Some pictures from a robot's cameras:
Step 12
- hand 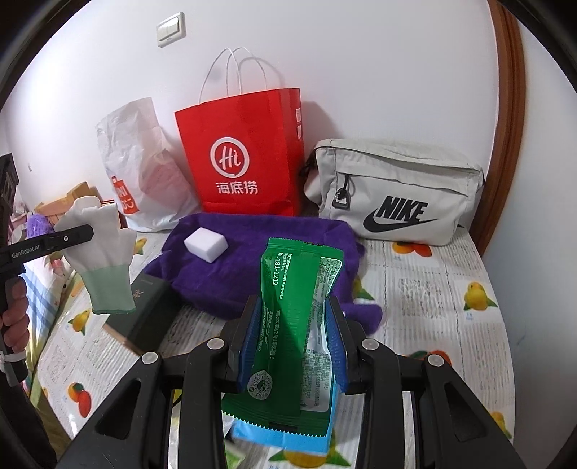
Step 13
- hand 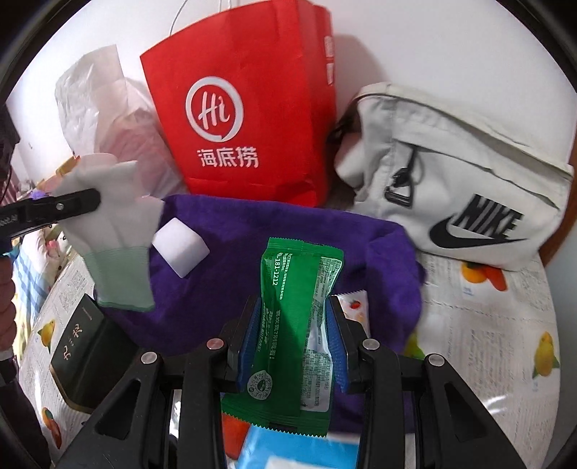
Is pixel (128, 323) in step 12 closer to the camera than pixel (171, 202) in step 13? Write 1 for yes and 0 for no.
1
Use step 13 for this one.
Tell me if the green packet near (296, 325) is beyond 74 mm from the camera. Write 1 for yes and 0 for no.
1
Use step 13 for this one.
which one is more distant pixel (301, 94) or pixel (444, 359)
pixel (301, 94)
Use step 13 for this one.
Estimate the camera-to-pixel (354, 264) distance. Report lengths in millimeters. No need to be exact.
225
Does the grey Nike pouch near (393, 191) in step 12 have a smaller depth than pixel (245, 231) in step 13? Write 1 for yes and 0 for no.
0
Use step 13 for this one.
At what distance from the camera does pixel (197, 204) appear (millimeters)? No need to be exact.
296
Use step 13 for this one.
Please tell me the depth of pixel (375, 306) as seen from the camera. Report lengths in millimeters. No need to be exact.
179
